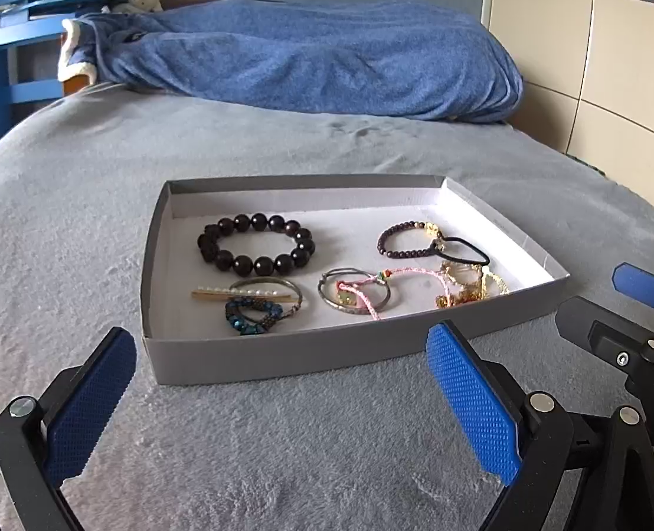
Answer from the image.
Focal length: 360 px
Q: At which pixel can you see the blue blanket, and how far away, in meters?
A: (313,59), 0.86 m
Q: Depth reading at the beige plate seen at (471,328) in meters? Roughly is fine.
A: No beige plate in this image
